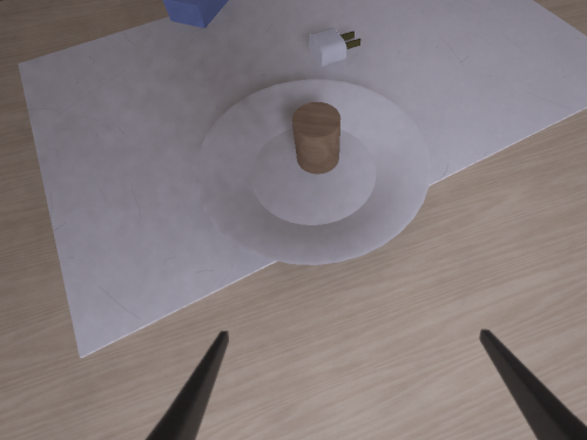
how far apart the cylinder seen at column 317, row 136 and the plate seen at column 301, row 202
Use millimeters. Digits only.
48
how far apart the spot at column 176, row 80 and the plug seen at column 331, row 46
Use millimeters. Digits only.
146
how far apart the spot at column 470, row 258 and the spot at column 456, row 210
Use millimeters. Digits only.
38
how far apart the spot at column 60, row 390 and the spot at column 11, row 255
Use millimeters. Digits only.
109
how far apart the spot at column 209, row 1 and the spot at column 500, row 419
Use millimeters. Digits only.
431
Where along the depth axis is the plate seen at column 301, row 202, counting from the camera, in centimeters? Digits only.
25.5
